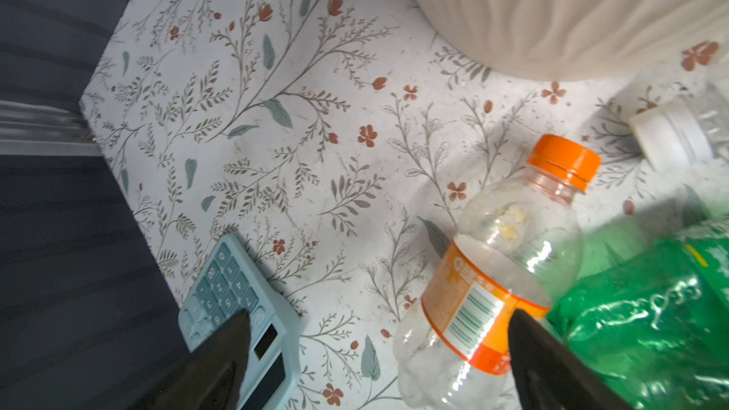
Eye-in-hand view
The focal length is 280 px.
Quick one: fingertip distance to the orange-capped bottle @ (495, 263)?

7.8 centimeters

